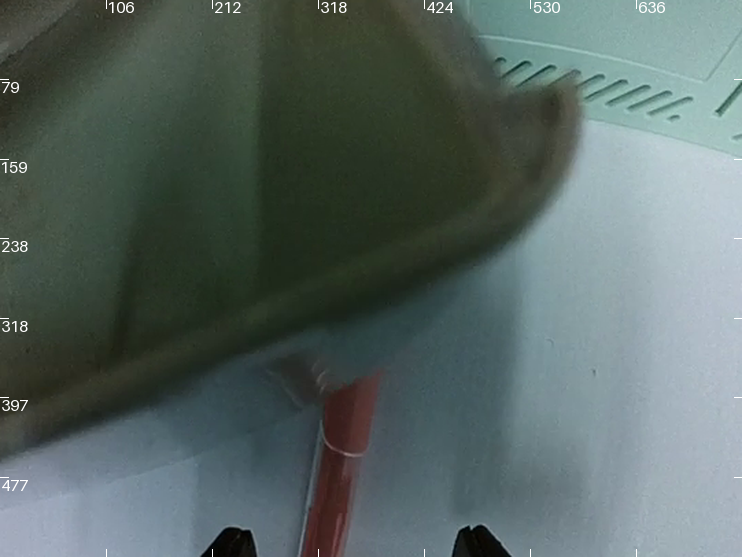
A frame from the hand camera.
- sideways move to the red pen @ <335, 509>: 0.5 centimetres to the left
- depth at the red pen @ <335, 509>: 10.5 centimetres
